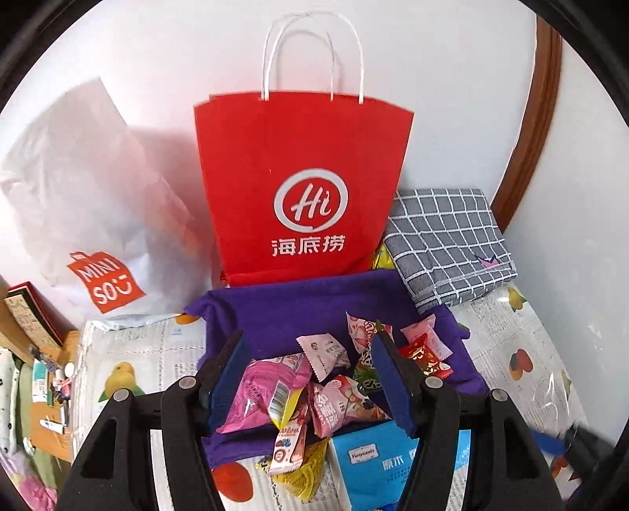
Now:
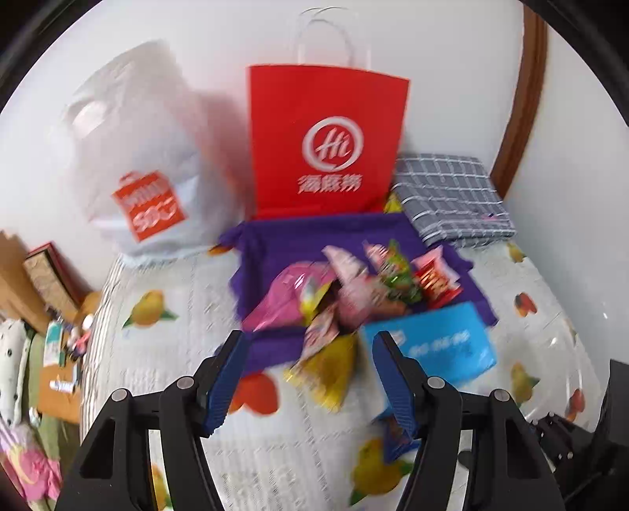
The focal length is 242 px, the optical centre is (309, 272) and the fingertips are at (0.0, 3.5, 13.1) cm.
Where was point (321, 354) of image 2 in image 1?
[288, 475]
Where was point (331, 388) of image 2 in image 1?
[302, 489]
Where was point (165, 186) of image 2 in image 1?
[116, 264]
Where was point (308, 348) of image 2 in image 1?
[277, 462]
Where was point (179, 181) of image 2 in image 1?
[129, 258]
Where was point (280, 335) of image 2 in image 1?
[249, 437]
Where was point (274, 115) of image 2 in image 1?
[233, 172]
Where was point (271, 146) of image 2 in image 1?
[232, 209]
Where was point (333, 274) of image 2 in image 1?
[308, 369]
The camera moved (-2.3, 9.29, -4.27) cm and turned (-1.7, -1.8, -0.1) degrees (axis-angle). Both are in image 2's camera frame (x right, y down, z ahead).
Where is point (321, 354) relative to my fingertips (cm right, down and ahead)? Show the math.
In image 1: (288, 475)
Lens distortion: too large to triangulate
Depth ≈ 20.2 cm
Right of the camera ≈ 1.1 cm
Down from the camera ≈ 7.1 cm
Offset = (right, down, depth) − fingertips = (1.1, 7.1, 20.2) − (0.0, 3.5, 13.1) = (1.1, 3.6, 7.1) cm
If I closed now, would that point be between the fingertips? no
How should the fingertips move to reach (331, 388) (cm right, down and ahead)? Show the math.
In image 1: (302, 489)
Lens distortion: too large to triangulate
Depth ≈ 20.2 cm
Right of the camera ≈ 2.1 cm
Down from the camera ≈ 10.5 cm
Offset = (right, down, depth) − fingertips = (2.1, 10.5, 20.2) − (0.0, 3.5, 13.1) = (2.1, 7.0, 7.1) cm
If I closed now, would that point be between the fingertips? no
